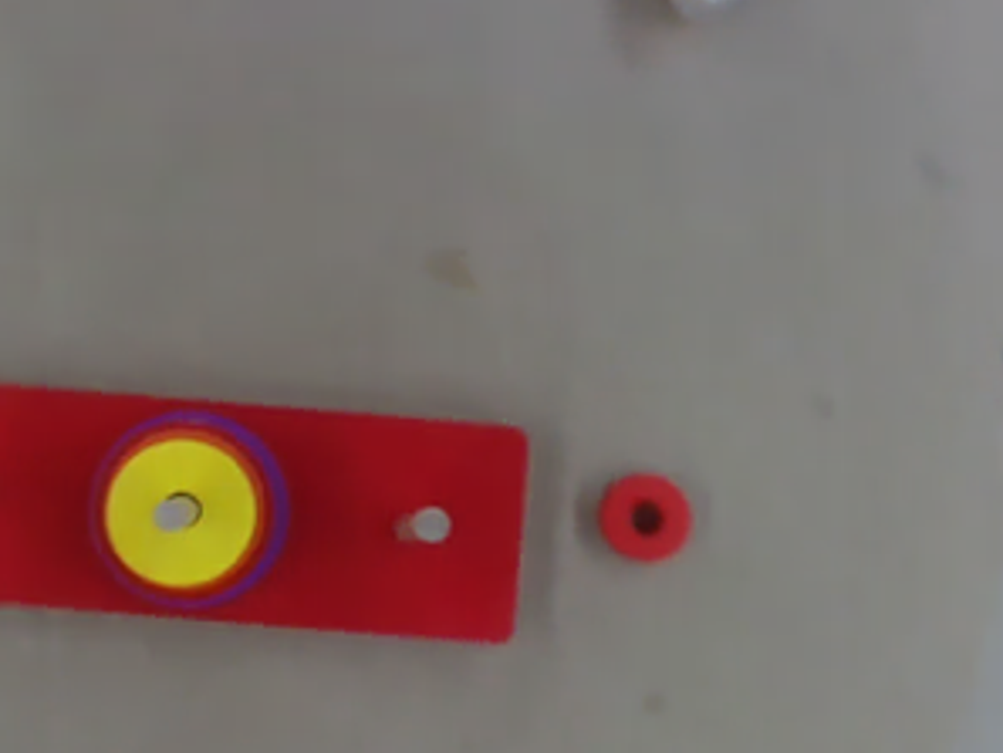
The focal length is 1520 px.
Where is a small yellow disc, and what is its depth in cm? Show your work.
Location: (187, 498)
Endpoints: (174, 435), (193, 590)
Span in the image = sqrt((193 - 174)^2 + (590 - 435)^2) = 156 px
Physical span ≈ 3.8 cm
Distance = focal length * physical span / span in the image = 1520 * 3.8 / 156 = 37.0 cm
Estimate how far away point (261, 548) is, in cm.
39.0
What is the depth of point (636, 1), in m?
0.419
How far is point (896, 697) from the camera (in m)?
0.424
